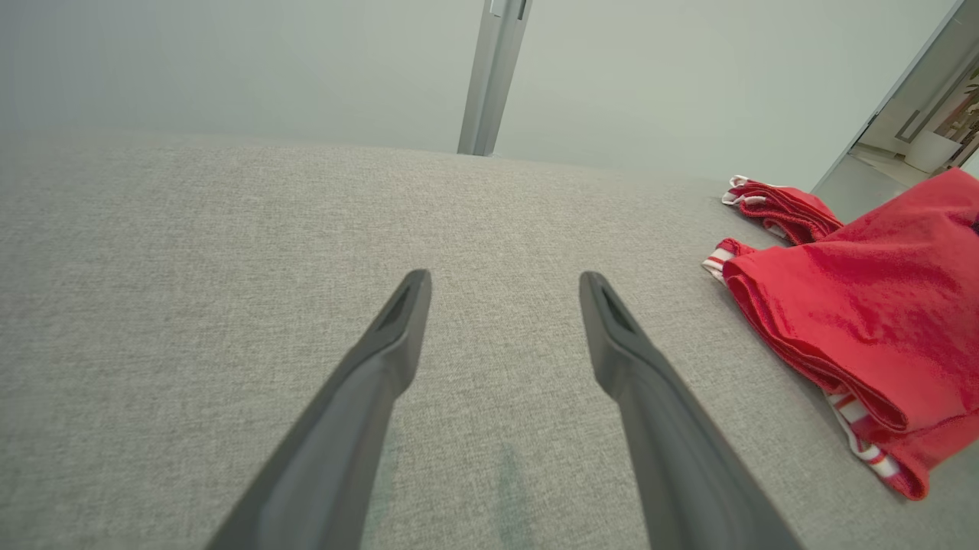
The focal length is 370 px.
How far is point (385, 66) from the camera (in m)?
0.562
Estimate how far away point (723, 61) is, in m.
0.723
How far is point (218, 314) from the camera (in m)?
0.162
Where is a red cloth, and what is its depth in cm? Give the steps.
Location: (790, 211)
Opposite edges: (772, 230), (794, 189)
Apparent size = sqrt((794 - 772)^2 + (230 - 189)^2) = 47 px
Real size ≈ 4.6 cm
Depth = focal length * real size / apparent size = 370 * 4.6 / 47 = 36.2 cm
